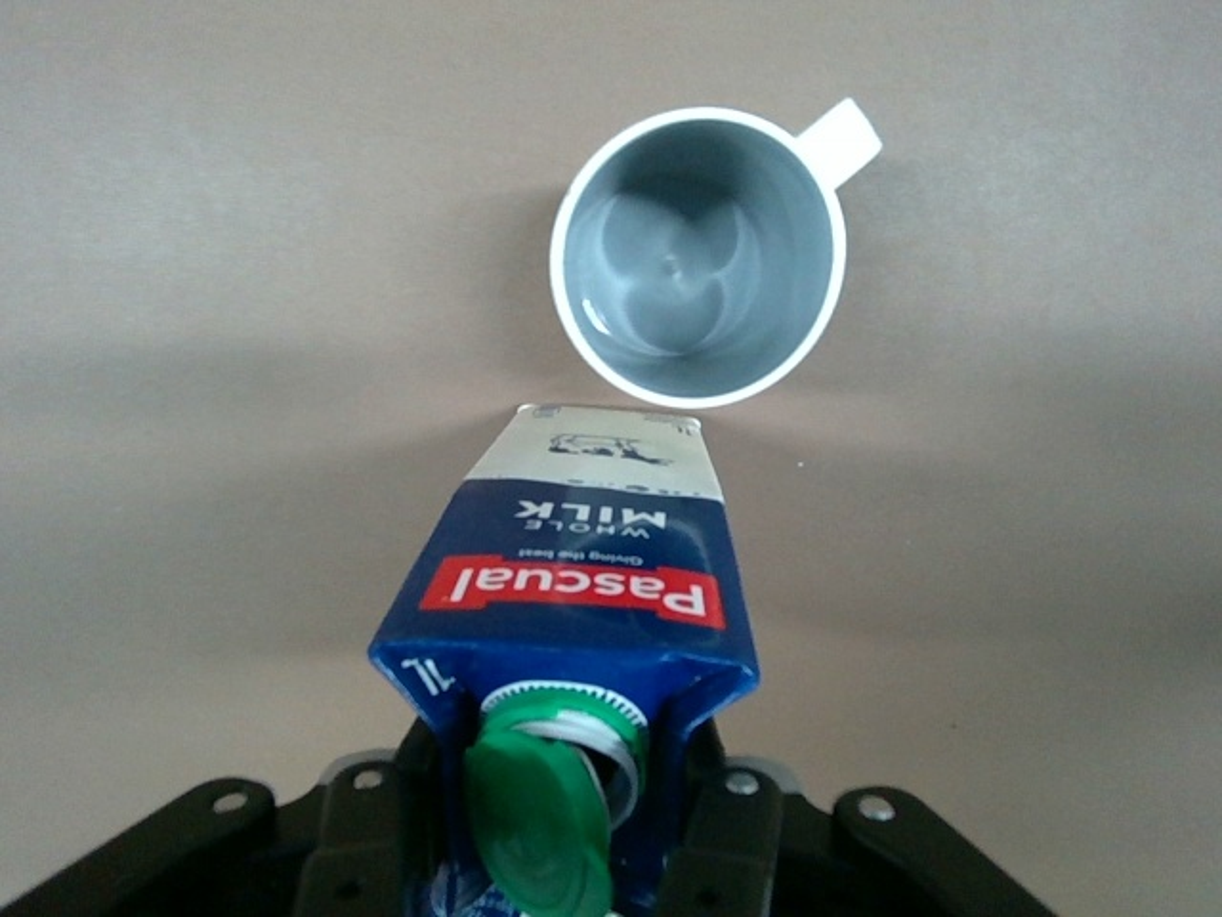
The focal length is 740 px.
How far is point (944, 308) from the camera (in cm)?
30.2
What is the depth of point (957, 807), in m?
0.360
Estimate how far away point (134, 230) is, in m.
0.293
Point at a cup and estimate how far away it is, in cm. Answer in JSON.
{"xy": [697, 237], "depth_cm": 29.4}
